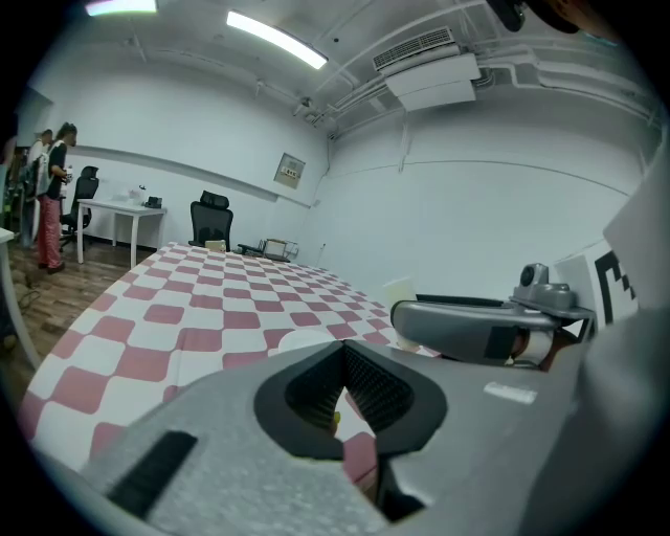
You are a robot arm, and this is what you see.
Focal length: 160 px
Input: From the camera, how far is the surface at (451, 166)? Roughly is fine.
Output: 121 cm.
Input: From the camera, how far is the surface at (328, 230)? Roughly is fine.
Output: 250 cm.
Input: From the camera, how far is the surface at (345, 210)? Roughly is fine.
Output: 226 cm.
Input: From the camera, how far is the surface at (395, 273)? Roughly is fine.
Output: 156 cm.
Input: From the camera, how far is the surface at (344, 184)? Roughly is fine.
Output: 237 cm.
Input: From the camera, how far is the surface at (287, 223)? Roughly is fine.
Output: 291 cm.
